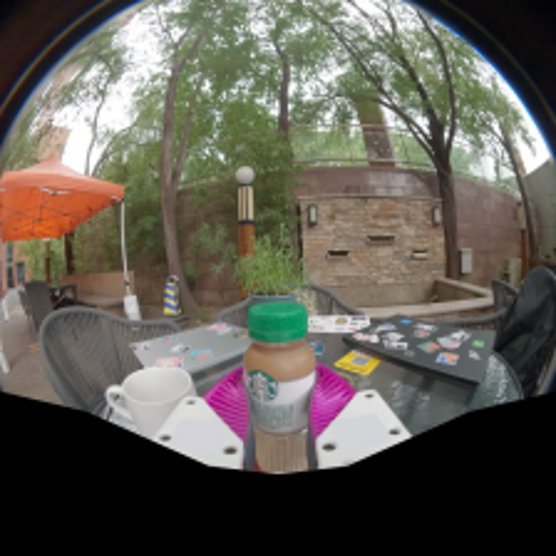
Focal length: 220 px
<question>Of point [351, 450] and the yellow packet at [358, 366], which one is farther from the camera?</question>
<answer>yellow packet at [358, 366]</answer>
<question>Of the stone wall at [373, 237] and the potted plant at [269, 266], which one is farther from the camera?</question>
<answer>stone wall</answer>
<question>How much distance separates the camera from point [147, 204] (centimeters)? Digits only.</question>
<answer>313.3</answer>
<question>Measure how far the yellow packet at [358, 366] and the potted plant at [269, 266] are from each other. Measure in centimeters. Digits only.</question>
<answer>35.4</answer>
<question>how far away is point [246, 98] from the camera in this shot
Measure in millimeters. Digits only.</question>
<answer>2619</answer>
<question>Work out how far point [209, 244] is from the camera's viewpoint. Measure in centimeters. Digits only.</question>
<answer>261.7</answer>
